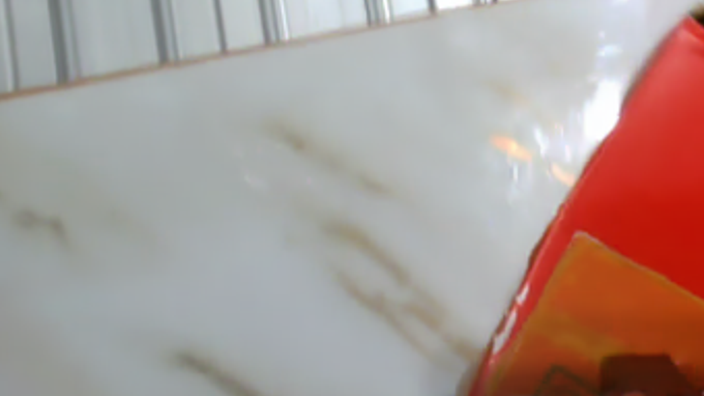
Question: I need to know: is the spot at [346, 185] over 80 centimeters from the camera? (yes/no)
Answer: No

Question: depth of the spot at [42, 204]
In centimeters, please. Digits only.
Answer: 40.9

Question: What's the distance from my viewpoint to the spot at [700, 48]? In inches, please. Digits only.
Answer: 9.0

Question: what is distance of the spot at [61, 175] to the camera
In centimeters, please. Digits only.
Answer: 40.9

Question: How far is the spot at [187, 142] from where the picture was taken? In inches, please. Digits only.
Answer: 15.7

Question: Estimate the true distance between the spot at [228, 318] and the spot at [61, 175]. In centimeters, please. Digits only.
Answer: 9.3

